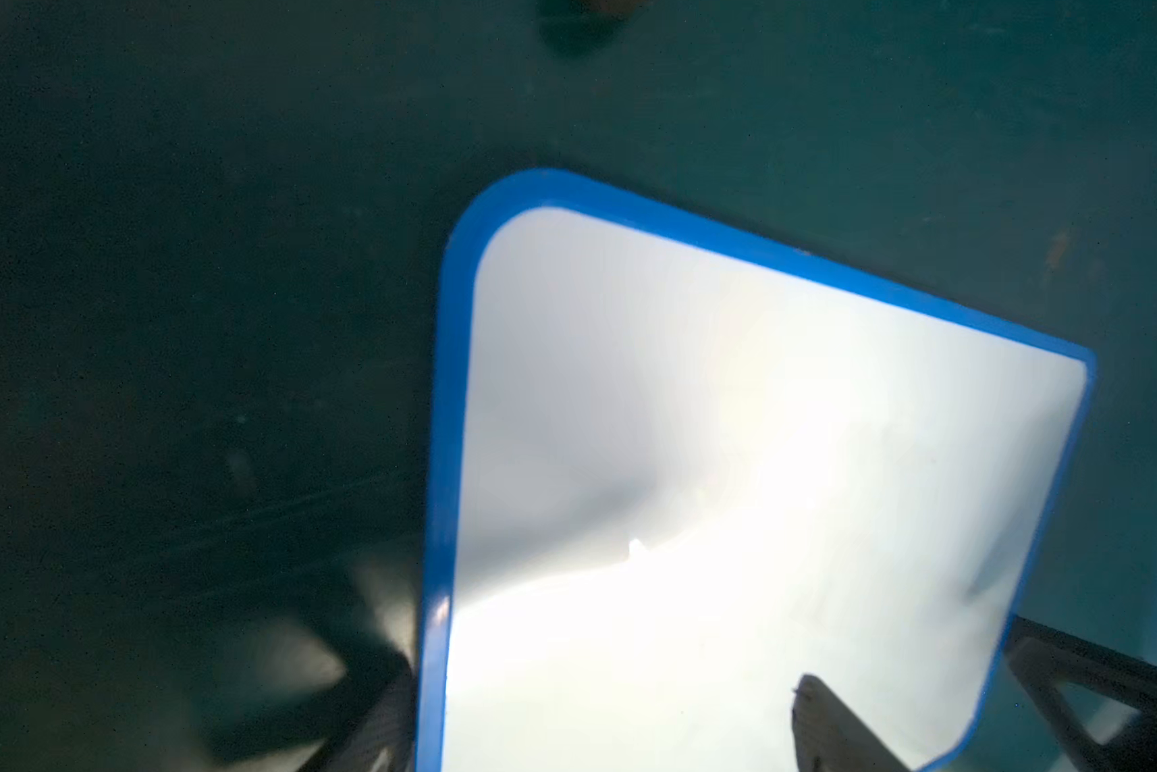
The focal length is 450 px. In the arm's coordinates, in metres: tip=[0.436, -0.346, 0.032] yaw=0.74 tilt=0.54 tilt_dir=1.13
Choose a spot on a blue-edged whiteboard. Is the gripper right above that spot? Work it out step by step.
Blue-edged whiteboard: pixel (749, 450)
Spot straight below the gripper: (574, 622)
Error right in the image ≈ 0.051 m
Error up in the image ≈ 0.033 m
Image right, in the arm's axes = (cos(yaw), sin(yaw)) = (cos(0.74), sin(0.74)) = (0.738, 0.674)
Image up, in the arm's axes = (-sin(yaw), cos(yaw)) = (-0.674, 0.738)
Move = error right * image right + error up * image up = 0.051 * (0.738, 0.674) + 0.033 * (-0.674, 0.738) = (0.015, 0.059) m
New position = tip + move = (0.436, -0.346) + (0.015, 0.059) = (0.451, -0.287) m
Distance to move = sqrt(0.015^2 + 0.059^2) = 0.061 m
Lined up (within 0.02 m)? 0.061 >= 0.02, so no
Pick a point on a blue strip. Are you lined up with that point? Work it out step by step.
Blue strip: pixel (538, 188)
Spot straight below the gripper: (574, 622)
Error right in the image ≈ -0.005 m
Error up in the image ≈ 0.089 m
Image right, in the arm's axes = (cos(yaw), sin(yaw)) = (cos(0.74), sin(0.74)) = (0.738, 0.674)
Image up, in the arm's axes = (-sin(yaw), cos(yaw)) = (-0.674, 0.738)
Move = error right * image right + error up * image up = -0.005 * (0.738, 0.674) + 0.089 * (-0.674, 0.738) = (-0.064, 0.062) m
New position = tip + move = (0.436, -0.346) + (-0.064, 0.062) = (0.372, -0.284) m
Distance to move = sqrt((-0.064)^2 + 0.062^2) = 0.089 m
Lined up (within 0.02 m)? 0.089 >= 0.02, so no
